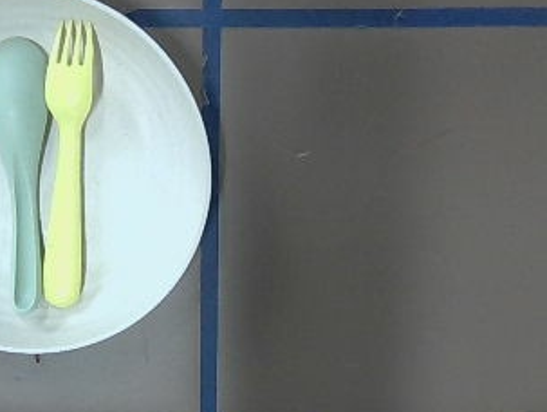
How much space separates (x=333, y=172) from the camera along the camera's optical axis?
47.6cm

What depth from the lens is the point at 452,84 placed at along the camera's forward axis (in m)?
0.470

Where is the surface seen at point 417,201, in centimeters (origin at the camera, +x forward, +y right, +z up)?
(48.2, 8.0, 0.2)

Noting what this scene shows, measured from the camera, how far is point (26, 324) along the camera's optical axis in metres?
0.469

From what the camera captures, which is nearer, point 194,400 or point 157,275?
point 157,275

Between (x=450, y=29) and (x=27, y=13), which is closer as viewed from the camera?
(x=27, y=13)

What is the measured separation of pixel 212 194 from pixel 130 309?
79mm

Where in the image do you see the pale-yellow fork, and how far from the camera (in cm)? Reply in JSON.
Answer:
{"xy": [64, 165], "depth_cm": 45.2}

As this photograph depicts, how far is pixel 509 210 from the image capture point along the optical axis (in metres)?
0.486

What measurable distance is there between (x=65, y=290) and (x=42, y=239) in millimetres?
33

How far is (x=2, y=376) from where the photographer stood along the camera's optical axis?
488mm

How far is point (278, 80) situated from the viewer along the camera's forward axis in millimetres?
464

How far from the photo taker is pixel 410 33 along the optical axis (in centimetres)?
46.3

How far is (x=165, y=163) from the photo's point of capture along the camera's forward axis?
0.464m

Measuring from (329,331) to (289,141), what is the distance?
0.113 m

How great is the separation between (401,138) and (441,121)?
23mm

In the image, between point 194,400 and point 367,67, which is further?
point 194,400

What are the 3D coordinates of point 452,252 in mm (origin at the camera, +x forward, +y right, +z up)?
(489, 101, -26)
